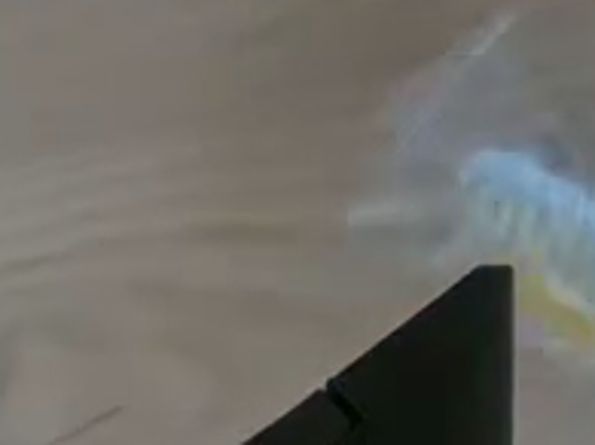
How far away does pixel [526, 400] sit from the point where this was shot? Roughly is fine. Roughly 6 inches
distance from camera to pixel [578, 77]? Roughly is fine. Roughly 5 inches
How far is it from pixel [587, 348] over to pixel [68, 181]? Roughly is fine. Roughly 3 inches
